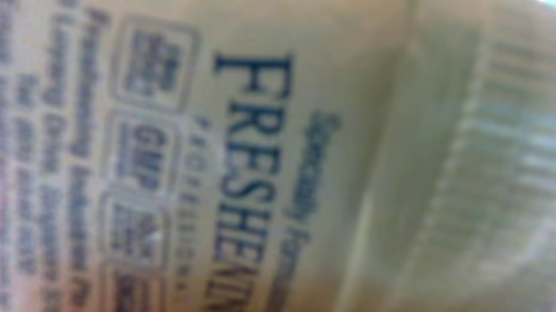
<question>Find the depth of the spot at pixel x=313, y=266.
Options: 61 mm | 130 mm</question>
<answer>61 mm</answer>
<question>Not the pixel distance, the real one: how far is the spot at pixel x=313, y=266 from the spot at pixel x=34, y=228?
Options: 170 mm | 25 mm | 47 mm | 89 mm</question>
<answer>47 mm</answer>
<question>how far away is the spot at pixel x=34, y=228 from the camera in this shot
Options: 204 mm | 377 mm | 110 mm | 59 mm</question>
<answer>59 mm</answer>
